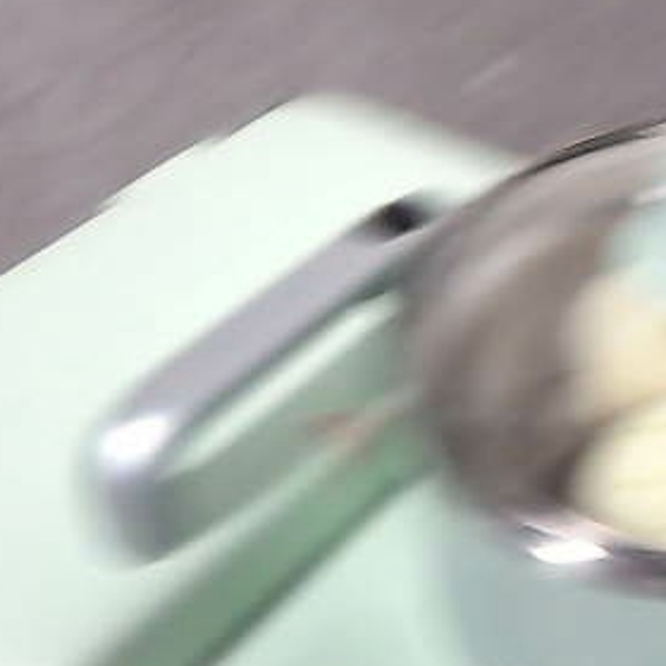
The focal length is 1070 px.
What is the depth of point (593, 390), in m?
0.303
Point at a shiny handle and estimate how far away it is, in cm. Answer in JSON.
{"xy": [139, 435], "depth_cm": 27.4}
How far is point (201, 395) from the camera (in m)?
0.280
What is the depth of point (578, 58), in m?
0.629
